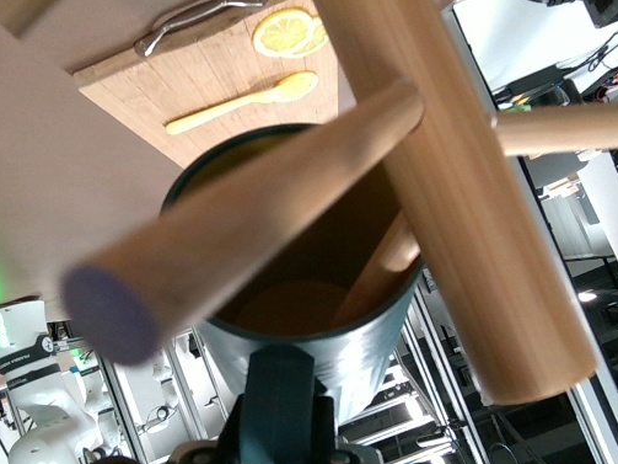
Give a pixel on a peg, and its distance along the optical axis in inches.

(x=250, y=222), 3 inches

checking depth order, the pole at (x=457, y=193) or the spot at pixel (x=320, y=275) nearer the camera?

The pole at (x=457, y=193).

Determine whether the spot at pixel (x=402, y=3) or the spot at pixel (x=407, y=262) is closer to the camera.

The spot at pixel (x=402, y=3).

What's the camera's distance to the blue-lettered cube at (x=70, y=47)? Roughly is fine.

Not in the image.

